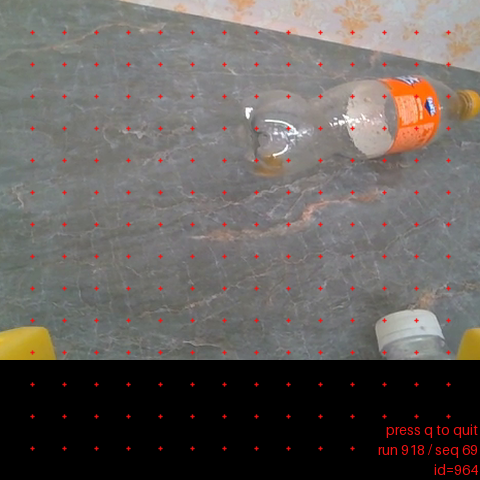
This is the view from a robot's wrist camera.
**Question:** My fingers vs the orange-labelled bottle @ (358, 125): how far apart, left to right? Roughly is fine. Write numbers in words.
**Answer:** eight centimetres right

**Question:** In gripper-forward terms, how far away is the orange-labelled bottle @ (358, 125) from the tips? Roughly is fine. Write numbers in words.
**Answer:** twenty-six centimetres

